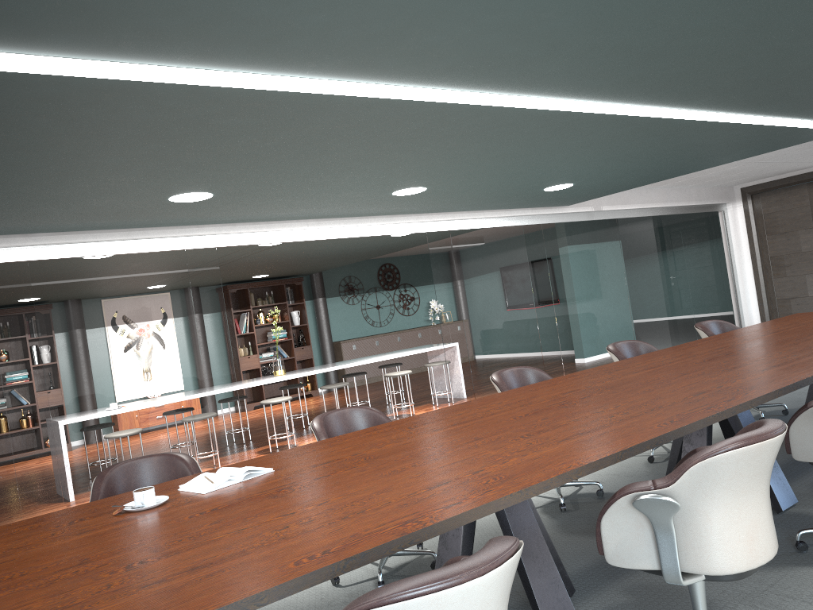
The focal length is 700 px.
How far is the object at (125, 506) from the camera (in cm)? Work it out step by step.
Edge pixels: (111, 506), (144, 506)
Physical span ≈ 10.6 cm
Span in pixels = 144 − 111 = 33 px
Distance from the camera = focal length × physical span / span in pixels = 700 × 10.6 / 33 = 224.8 cm
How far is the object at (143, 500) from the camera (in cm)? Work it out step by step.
Edge pixels: (122, 506), (169, 497)
Physical span ≈ 15.2 cm
Span in pixels = √((169 − 122)² + (506 − 497)²) = 48 px
Distance from the camera = focal length × physical span / span in pixels = 700 × 15.2 / 48 = 221.7 cm
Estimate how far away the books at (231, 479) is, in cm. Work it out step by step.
Edge pixels: (178, 489), (273, 470)
Physical span ≈ 34.2 cm
Span in pixels = √((273 − 178)² + (489 − 470)²) = 97 px
Distance from the camera = focal length × physical span / span in pixels = 700 × 34.2 / 97 = 246.8 cm
